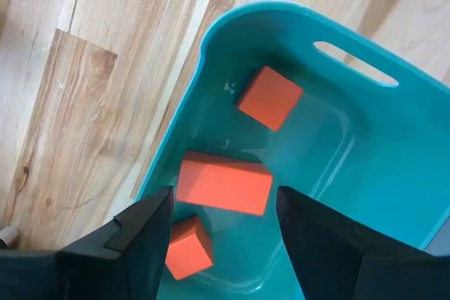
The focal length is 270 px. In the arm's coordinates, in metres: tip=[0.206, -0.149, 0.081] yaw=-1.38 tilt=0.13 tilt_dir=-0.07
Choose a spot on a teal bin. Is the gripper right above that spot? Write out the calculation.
Teal bin: pixel (367, 149)
Where the gripper would land: (216, 154)
Gap right in the image ≈ 0.108 m
Gap up in the image ≈ 0.001 m
Image right, in the arm's axes = (cos(yaw), sin(yaw)) = (cos(-1.38), sin(-1.38)) = (0.190, -0.982)
Image up, in the arm's axes = (-sin(yaw), cos(yaw)) = (0.982, 0.190)
Move = gap right · image right + gap up · image up = 0.108 · (0.190, -0.982) + 0.001 · (0.982, 0.190) = (0.022, -0.106) m
New position = tip + move = (0.206, -0.149) + (0.022, -0.106) = (0.228, -0.255) m
Length of the move = √(0.022² + (-0.106)²) = 0.108 m
Lined up (within 0.02 m)? 0.108 ≥ 0.02, so no
